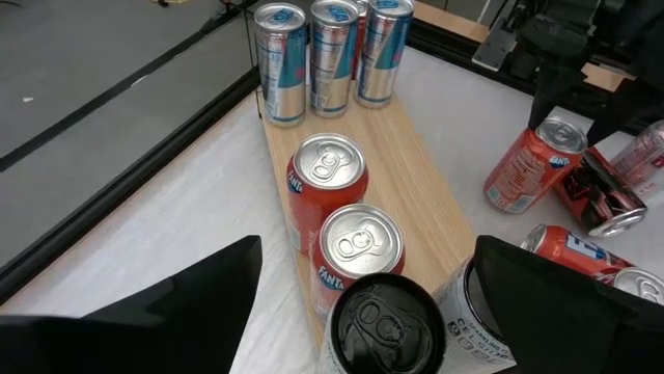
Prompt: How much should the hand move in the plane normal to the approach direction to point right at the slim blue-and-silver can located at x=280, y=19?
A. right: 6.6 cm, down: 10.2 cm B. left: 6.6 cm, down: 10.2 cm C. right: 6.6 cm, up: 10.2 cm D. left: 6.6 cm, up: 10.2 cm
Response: D

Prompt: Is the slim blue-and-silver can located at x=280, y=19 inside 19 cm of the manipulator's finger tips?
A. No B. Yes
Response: A

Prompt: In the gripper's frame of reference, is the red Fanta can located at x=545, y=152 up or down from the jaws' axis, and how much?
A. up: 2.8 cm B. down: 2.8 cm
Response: B

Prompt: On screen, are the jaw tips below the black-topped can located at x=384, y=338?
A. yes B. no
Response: B

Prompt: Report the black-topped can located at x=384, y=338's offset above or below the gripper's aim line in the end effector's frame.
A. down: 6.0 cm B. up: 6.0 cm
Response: A

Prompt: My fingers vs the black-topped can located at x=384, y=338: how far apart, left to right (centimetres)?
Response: right: 1.2 cm

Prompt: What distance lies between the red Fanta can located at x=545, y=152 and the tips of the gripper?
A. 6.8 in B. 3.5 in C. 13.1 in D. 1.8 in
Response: C

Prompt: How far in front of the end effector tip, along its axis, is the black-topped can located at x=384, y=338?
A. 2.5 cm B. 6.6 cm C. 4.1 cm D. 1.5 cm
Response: A

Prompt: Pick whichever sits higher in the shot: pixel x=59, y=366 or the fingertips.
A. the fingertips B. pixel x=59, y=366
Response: A

